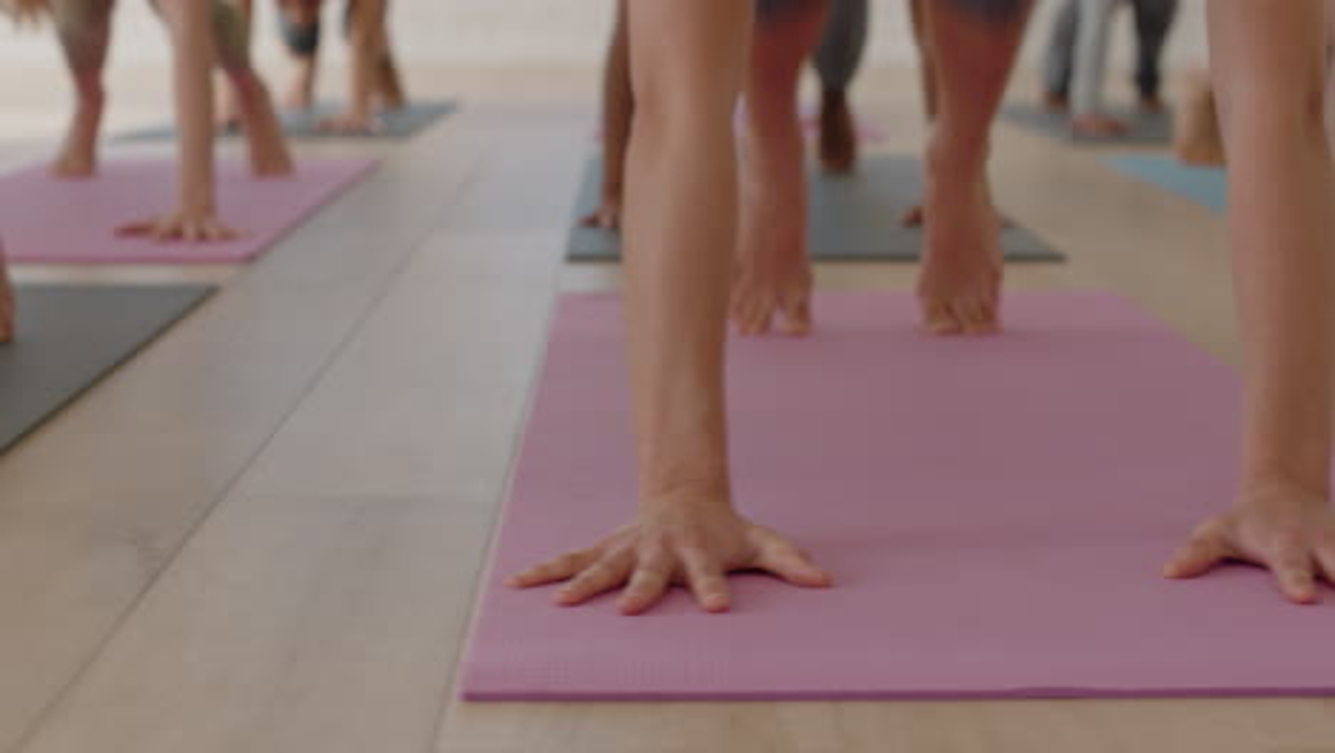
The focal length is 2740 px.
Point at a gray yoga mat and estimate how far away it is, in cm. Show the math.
Location: (831, 221)
Opposite edges: (574, 221), (1059, 255)
Size in the image = sqrt((1059 - 574)^2 + (255 - 221)^2) = 486 px
Real size ≈ 61.0 cm
Distance from the camera = focal length * real size / size in the image = 2740 * 61.0 / 486 = 343.9 cm
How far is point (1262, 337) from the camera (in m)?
1.99
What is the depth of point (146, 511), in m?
2.17
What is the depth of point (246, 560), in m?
2.07
